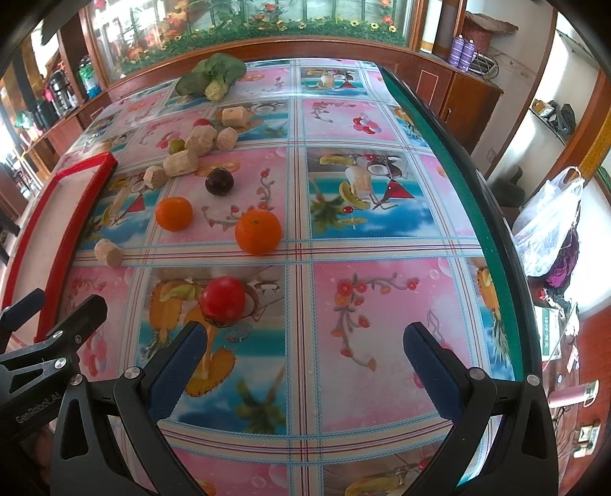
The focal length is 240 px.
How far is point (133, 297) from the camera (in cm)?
16.4
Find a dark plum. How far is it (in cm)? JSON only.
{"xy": [219, 182], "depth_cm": 20.3}
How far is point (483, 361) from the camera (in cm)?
13.4
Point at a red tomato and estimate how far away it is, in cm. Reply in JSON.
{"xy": [223, 301], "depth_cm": 14.2}
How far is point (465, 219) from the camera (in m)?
0.206
